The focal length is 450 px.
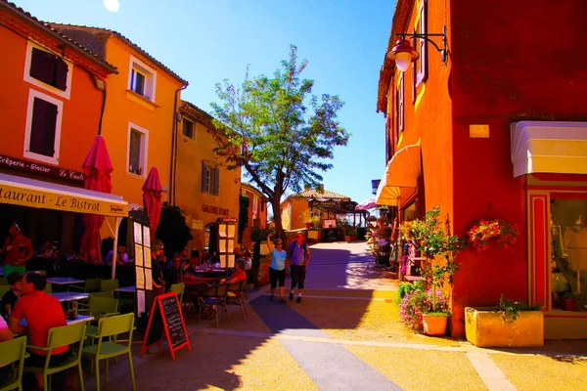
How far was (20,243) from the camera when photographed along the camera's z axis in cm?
963

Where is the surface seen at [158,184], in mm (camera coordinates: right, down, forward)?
(-3480, -289, 11477)

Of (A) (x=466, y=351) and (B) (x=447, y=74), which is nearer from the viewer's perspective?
(A) (x=466, y=351)

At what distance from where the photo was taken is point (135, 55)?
1570 centimetres

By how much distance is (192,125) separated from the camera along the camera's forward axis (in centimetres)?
1994

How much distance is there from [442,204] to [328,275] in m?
8.99

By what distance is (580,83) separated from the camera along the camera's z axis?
7484mm

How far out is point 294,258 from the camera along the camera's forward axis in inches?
432

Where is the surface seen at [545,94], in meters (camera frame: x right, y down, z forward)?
(4.24, -1.71, 7.53)

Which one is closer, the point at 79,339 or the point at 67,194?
the point at 79,339

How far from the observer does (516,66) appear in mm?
7578

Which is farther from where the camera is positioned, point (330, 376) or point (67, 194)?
point (67, 194)

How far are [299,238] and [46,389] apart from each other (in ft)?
24.0

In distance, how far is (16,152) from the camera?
11164 mm

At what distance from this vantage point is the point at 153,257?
24.2ft

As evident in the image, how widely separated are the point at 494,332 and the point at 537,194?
245cm

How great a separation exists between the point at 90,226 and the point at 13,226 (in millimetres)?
1797

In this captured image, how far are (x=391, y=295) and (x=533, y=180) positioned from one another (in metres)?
5.41

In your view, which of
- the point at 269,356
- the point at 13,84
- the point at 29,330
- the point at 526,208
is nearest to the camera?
the point at 29,330

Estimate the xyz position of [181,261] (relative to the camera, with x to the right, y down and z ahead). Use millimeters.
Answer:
(-2910, 1716, 11609)

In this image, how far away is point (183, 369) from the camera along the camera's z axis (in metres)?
5.57

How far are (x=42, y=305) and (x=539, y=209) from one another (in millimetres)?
7257

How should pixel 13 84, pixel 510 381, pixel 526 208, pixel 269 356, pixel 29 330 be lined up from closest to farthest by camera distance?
pixel 29 330, pixel 510 381, pixel 269 356, pixel 526 208, pixel 13 84
